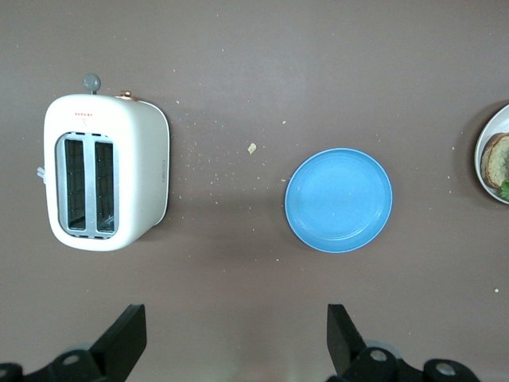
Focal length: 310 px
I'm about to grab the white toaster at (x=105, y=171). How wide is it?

18.5 centimeters.

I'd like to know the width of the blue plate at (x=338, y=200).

19.6 centimeters.

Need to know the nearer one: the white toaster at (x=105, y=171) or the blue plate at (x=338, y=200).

The white toaster.

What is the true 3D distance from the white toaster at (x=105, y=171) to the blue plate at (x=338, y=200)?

40.3 centimeters.

